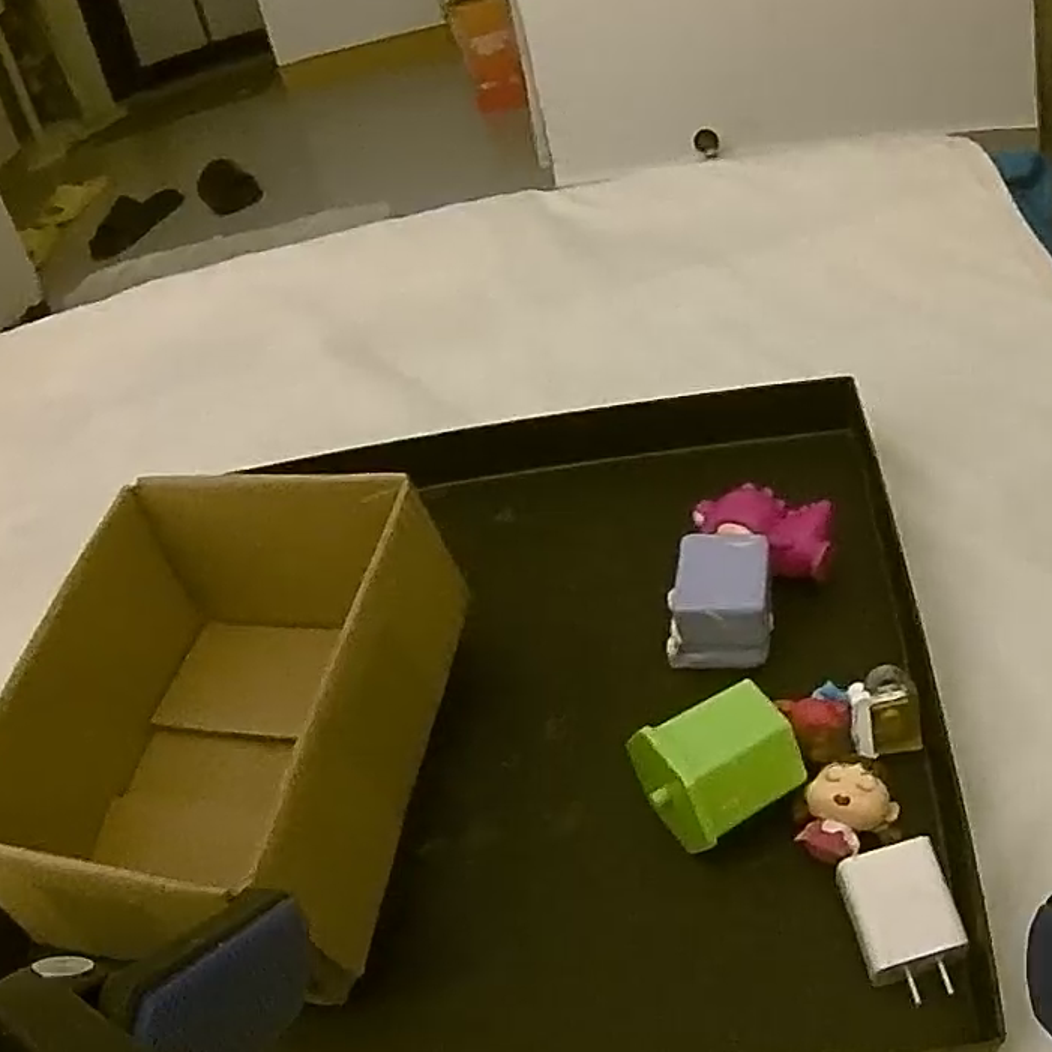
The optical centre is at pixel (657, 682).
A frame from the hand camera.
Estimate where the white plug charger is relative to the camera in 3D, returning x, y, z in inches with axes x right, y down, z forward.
[3.2, 3.6, 14.7]
